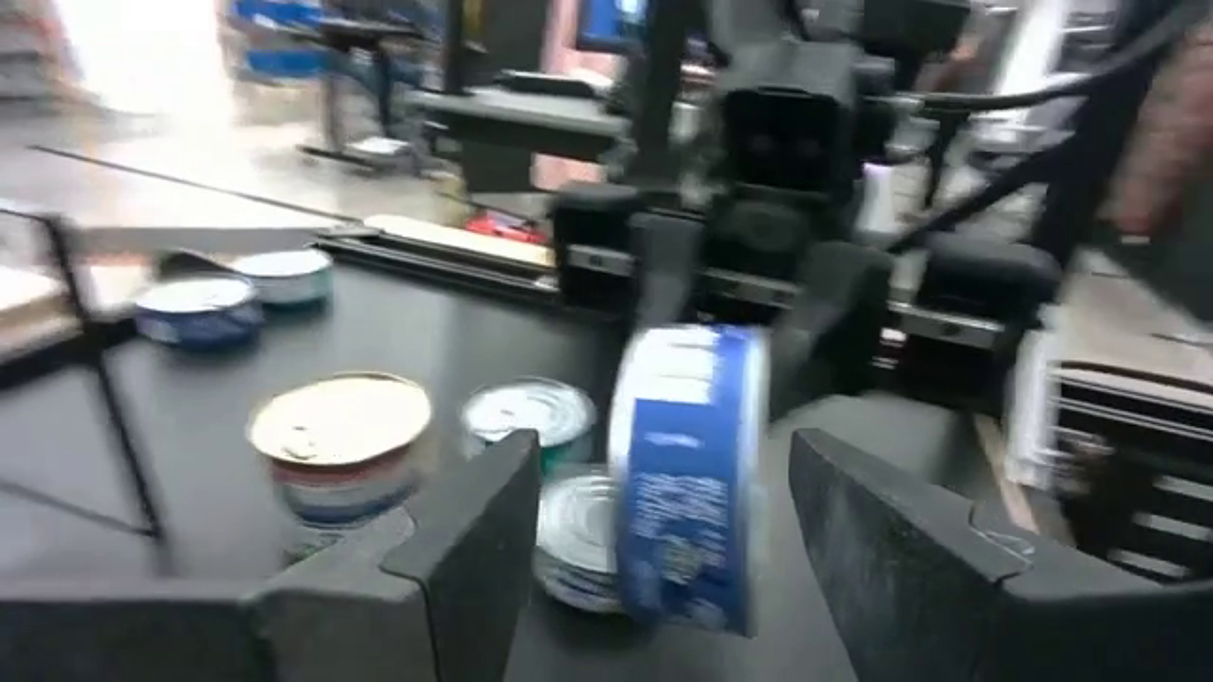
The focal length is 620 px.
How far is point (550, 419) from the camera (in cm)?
41.4
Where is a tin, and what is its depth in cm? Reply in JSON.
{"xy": [196, 311], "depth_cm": 50.2}
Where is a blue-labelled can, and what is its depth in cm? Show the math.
Position in the image: (575, 533)
Edges: (572, 476), (578, 609)
Apparent size = √((578 − 572)² + (609 − 476)²) = 133 px
Physical size ≈ 7.6 cm
Distance = focal length × physical size ÷ apparent size = 620 × 7.6 ÷ 133 = 35.4 cm
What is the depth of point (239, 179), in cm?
379.1
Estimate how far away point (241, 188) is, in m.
3.65
